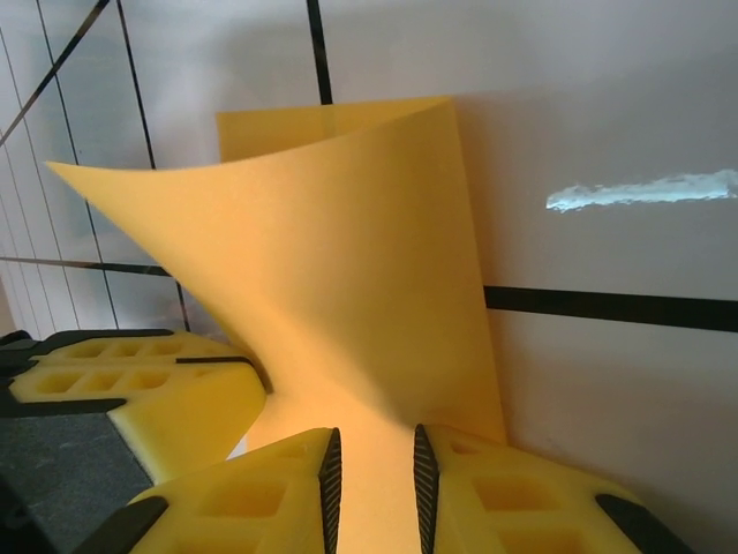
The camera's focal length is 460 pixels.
Along the camera's viewing axis, point <30, 104> is 27.5 centimetres out.
Point <254, 170> lies at roughly 8.6 centimetres from the camera.
From where the picture was taken, point <464, 146> is about 7.5 centimetres away.
The 3D distance between point <254, 170> and point <61, 21> comes to 18.6 centimetres.
The camera sees point <341, 403> at a depth of 11.1 centimetres.
The depth of point <39, 302> is 42.4 centimetres.
From where the picture was taken, point <61, 21> is about 20.0 centimetres away.
Measured in 3D, the distance from point <341, 403> to point <39, 302> is 43.6 centimetres.
